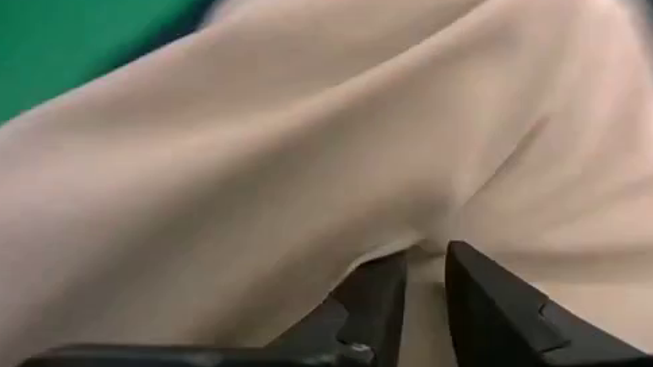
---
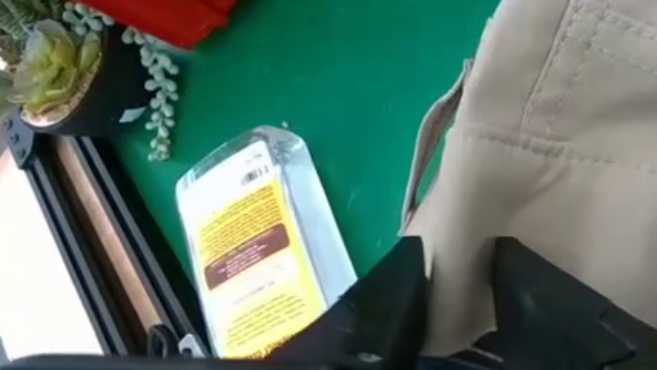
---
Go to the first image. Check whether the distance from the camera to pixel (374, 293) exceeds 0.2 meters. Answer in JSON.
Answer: {"answer": false}
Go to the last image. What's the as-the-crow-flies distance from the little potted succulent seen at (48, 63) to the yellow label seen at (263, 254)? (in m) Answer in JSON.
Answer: {"answer_m": 0.215}
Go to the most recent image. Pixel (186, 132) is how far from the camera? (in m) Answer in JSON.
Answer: {"answer_m": 0.383}
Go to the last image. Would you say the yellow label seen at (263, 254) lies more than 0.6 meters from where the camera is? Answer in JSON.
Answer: {"answer": false}
